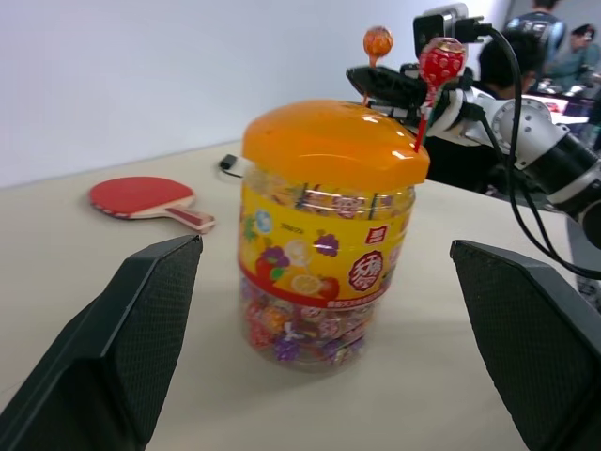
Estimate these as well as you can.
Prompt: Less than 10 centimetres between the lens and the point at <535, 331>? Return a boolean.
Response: True

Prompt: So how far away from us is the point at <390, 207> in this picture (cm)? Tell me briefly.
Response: It's 24.2 centimetres away.

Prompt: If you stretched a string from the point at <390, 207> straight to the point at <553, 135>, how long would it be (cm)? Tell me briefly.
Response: Straight line: 22.7 centimetres.

